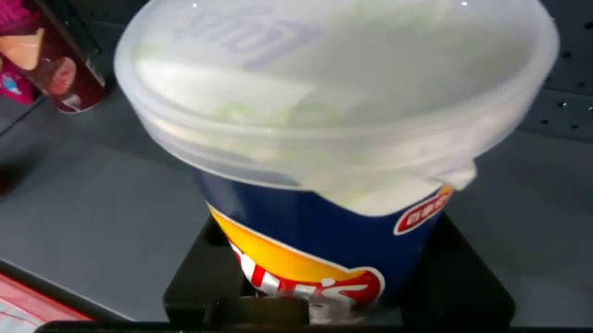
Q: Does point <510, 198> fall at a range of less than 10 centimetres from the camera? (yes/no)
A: No
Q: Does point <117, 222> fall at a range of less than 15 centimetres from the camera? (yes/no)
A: No
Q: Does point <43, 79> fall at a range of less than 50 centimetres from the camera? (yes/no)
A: Yes
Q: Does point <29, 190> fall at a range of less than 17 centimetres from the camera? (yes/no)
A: No
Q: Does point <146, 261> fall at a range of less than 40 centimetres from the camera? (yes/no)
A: Yes
